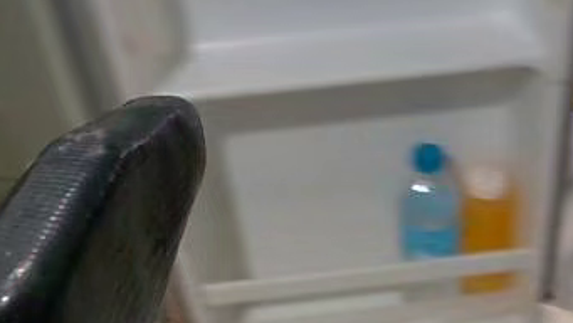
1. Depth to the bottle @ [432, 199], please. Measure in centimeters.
Around 65.3cm.
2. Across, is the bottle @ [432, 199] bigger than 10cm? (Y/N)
N.
